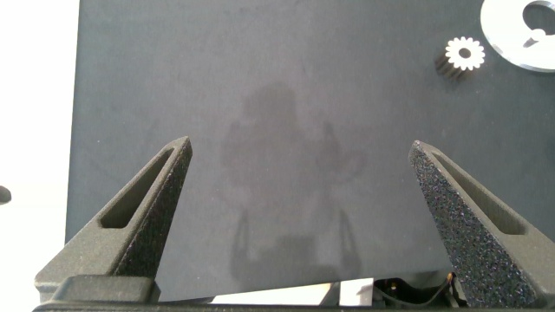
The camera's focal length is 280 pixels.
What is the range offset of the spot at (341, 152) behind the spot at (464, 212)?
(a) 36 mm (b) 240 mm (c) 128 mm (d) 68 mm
b
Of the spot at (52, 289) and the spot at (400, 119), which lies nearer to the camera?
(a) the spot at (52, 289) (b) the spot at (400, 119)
a
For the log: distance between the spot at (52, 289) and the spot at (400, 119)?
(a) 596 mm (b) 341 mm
b
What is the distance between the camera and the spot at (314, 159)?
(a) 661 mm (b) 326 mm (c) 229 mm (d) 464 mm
b
